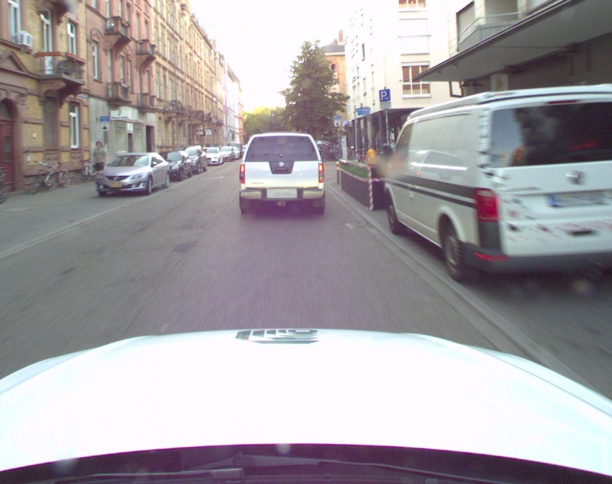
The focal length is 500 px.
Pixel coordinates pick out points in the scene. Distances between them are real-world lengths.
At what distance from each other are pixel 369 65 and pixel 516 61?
23.4m

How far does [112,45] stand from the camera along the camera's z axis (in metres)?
25.1

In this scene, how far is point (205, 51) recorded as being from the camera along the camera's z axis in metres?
63.6

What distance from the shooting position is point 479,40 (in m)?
13.4

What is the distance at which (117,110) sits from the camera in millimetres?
25932

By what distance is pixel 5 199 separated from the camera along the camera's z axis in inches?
574

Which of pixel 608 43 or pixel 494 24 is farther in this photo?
pixel 494 24

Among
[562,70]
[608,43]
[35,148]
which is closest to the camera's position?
[608,43]

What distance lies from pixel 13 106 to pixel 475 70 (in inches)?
628

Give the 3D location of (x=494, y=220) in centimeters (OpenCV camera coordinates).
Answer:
(173, -24, 487)

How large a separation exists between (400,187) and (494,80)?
10.6 meters

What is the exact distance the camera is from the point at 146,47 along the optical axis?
1209 inches

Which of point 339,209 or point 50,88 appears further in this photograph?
point 50,88

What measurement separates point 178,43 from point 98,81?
23.5 meters

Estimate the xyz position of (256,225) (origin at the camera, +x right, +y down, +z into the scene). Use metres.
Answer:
(-0.97, -0.34, 9.48)

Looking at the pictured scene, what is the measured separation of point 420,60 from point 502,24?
1908 cm

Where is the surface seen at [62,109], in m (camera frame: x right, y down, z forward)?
(-10.53, -5.53, 20.16)

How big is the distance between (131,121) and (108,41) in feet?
18.8

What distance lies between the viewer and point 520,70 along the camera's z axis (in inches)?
572

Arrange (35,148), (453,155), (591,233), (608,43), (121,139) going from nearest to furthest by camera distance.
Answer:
(591,233) < (453,155) < (608,43) < (35,148) < (121,139)

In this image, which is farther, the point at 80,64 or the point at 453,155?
the point at 80,64

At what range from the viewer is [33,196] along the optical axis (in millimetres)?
16740

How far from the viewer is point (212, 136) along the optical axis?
69.1m
